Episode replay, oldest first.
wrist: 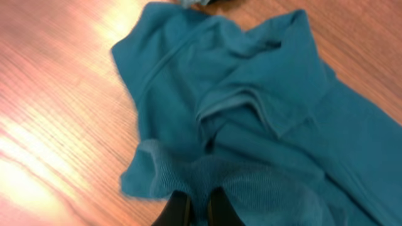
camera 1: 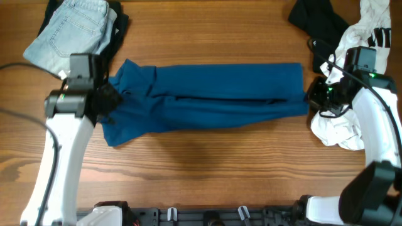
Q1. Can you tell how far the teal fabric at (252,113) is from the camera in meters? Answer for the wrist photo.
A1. Roughly 0.246 m

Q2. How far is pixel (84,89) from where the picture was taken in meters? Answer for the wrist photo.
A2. Roughly 0.250 m

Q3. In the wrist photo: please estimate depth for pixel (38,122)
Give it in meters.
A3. Roughly 0.246 m

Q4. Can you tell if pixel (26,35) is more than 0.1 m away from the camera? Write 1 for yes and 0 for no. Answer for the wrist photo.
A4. 1

